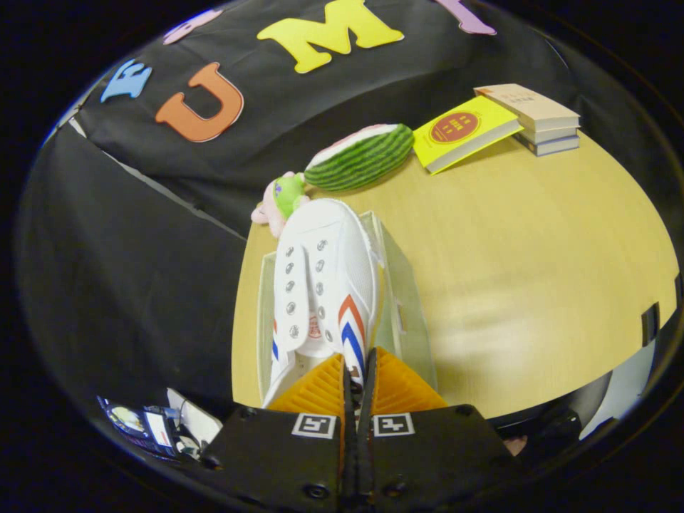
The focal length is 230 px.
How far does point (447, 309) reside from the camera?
32.8cm

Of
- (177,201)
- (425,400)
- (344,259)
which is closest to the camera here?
(425,400)

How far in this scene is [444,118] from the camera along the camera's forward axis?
449mm

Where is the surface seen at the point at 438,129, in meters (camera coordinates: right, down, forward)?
(0.236, -0.372, 0.455)

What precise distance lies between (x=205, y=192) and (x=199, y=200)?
0.061 m

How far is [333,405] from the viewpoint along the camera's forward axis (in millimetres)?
81

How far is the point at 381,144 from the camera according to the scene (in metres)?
0.449

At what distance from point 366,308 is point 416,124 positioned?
2.478 ft

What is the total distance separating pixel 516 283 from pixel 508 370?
158 mm

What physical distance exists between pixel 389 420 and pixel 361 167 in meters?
0.519

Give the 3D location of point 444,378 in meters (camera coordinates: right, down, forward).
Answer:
(0.150, 0.211, 0.272)

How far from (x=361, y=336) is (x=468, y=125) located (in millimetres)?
553

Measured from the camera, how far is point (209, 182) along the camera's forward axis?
71.8 centimetres

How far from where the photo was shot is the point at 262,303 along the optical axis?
30.7 cm

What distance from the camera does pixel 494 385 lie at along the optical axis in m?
0.223

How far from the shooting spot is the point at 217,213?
0.853m

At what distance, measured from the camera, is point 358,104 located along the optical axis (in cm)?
54.6

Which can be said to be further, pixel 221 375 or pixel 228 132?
pixel 221 375

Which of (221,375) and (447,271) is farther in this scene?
(221,375)

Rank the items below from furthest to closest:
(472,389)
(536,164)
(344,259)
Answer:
(536,164)
(472,389)
(344,259)

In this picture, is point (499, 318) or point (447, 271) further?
point (447, 271)

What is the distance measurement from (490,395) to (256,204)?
3.155 ft

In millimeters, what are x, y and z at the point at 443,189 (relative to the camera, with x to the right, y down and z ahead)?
(216, -166, 441)
